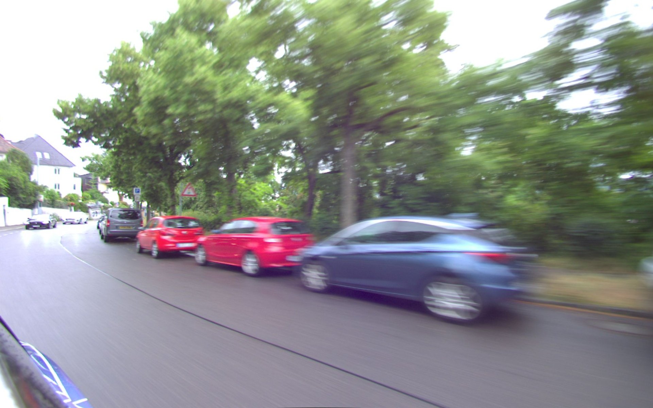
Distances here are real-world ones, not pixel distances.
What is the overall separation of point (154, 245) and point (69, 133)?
326 inches

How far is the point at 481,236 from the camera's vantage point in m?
4.52

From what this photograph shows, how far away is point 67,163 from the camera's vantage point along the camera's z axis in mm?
70449

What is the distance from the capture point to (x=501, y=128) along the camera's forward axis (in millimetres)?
7477

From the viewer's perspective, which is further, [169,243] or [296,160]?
[296,160]

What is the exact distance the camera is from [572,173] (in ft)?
34.7

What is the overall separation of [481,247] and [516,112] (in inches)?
139

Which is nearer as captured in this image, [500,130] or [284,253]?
[500,130]

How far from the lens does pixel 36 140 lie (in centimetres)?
6814

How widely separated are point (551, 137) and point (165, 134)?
10683 mm

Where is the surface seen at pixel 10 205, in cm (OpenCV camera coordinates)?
(-3554, 30, 3873)

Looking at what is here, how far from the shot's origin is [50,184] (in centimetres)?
6807

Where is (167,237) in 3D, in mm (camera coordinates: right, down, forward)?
(-5239, 1140, 11524)

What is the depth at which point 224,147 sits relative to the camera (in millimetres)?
13722

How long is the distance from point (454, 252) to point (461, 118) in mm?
2876

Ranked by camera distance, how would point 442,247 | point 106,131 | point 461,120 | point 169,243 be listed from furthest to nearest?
point 106,131 > point 169,243 > point 461,120 > point 442,247

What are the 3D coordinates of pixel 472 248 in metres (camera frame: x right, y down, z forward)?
(1.97, 0.58, 4.42)

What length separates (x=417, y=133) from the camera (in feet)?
31.9

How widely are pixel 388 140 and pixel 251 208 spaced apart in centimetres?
1813

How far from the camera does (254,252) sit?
7930mm

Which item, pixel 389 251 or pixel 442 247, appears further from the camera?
pixel 389 251

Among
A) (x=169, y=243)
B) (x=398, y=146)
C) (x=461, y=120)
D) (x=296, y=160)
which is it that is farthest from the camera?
(x=296, y=160)

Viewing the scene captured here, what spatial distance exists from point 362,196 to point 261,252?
966cm
